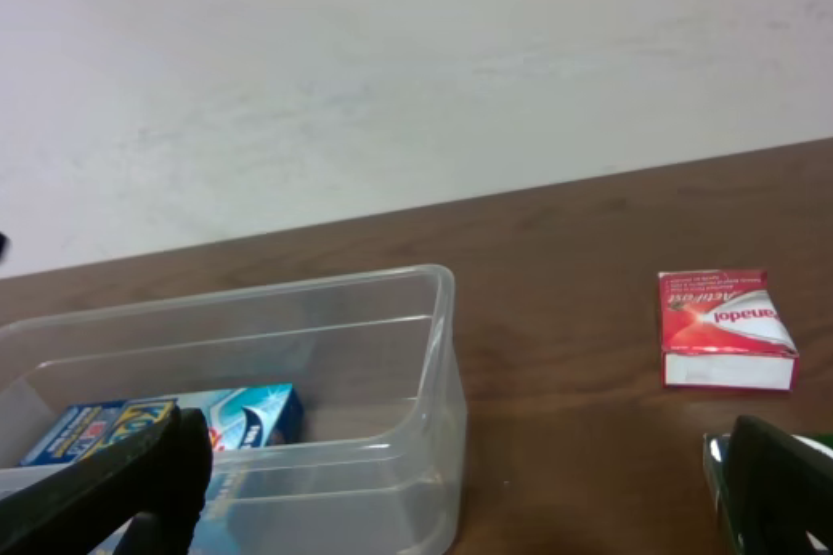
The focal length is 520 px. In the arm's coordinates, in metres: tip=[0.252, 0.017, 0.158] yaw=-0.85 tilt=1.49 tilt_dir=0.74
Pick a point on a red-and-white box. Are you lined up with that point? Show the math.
Red-and-white box: at (726, 344)
Going straight down, the gripper lands: below the picture
Gap right in the picture: about 0.116 m
Gap up in the picture: about 0.171 m
Picture right, in the arm's axes = (cos(yaw), sin(yaw)) = (cos(-0.85), sin(-0.85)) = (0.660, -0.751)
Picture up, in the arm's axes = (-sin(yaw), cos(yaw)) = (0.751, 0.660)
Move = gap right * picture right + gap up * picture up = 0.116 * (0.660, -0.751) + 0.171 * (0.751, 0.660) = (0.205, 0.026) m
New position = tip + move = (0.252, 0.017) + (0.205, 0.026) = (0.457, 0.043) m
Distance to move = sqrt(0.205^2 + 0.026^2) = 0.207 m
Lined up (within 0.02 m)? 0.207 >= 0.02, so no
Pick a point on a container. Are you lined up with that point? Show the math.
Container: at (352, 491)
Going straight down, the gripper lands: below the picture
Gap right in the picture: about -0.071 m
Gap up in the picture: about 0.073 m
Picture right, in the arm's axes = (cos(yaw), sin(yaw)) = (cos(-0.85), sin(-0.85)) = (0.660, -0.751)
Picture up, in the arm's axes = (-sin(yaw), cos(yaw)) = (0.751, 0.660)
Move = gap right * picture right + gap up * picture up = -0.071 * (0.660, -0.751) + 0.073 * (0.751, 0.660) = (0.008, 0.102) m
New position = tip + move = (0.252, 0.017) + (0.008, 0.102) = (0.260, 0.119) m
Distance to move = sqrt(0.008^2 + 0.102^2) = 0.102 m
Lined up (within 0.02 m)? 0.102 >= 0.02, so no
